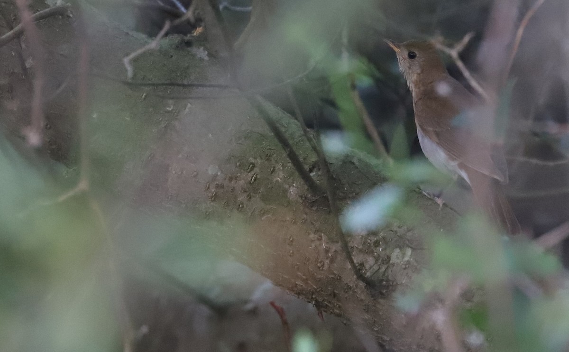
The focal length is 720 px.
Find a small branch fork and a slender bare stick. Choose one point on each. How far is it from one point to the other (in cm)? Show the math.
Small branch fork: at (157, 39), depth ≈ 57.3 cm
Slender bare stick: at (329, 192), depth ≈ 50.8 cm
Difference across the image ≈ 17.8 cm
Depth difference = 57.3 - 50.8 = 6.5 cm
Straight-line distance = √(difference across the image² + depth difference²) = √(17.8² + 6.5²) = 18.9 cm
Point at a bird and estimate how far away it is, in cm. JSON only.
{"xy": [454, 130], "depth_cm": 63.6}
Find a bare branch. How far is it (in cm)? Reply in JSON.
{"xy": [461, 64], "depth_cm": 56.9}
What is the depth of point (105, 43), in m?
0.561
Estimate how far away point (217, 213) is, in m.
0.539
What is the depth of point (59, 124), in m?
0.549
